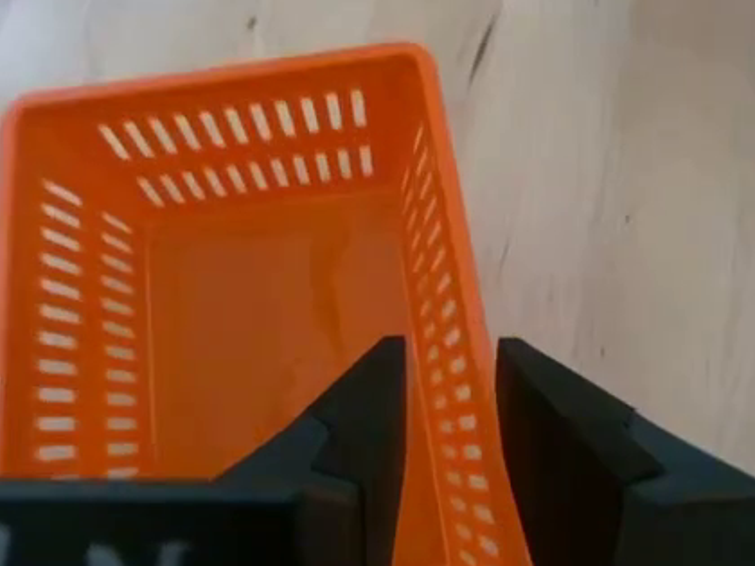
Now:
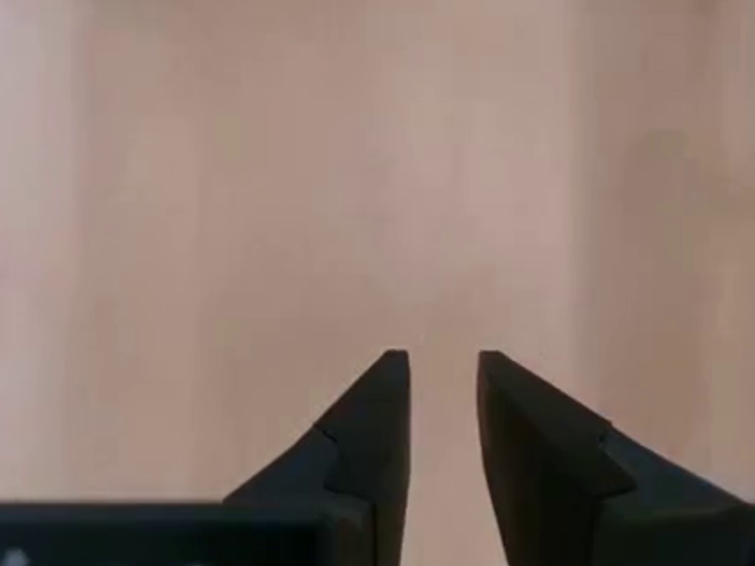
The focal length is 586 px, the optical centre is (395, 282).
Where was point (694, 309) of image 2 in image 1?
out of view
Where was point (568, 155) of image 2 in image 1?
out of view
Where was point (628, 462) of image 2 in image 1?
on the gripper
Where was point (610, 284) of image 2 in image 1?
out of view
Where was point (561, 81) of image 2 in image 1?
out of view
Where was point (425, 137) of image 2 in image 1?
out of view
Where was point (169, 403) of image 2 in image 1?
hidden
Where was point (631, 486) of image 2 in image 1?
on the gripper
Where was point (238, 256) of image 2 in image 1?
out of view
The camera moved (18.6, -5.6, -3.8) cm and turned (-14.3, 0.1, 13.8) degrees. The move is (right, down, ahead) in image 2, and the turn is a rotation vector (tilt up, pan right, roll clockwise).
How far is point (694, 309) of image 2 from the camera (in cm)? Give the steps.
Same point in image 1: out of view, so can't triangulate
Estimated depth: about 20.9 cm
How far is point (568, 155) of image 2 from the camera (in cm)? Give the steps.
Same point in image 1: out of view, so can't triangulate
Estimated depth: about 21.2 cm
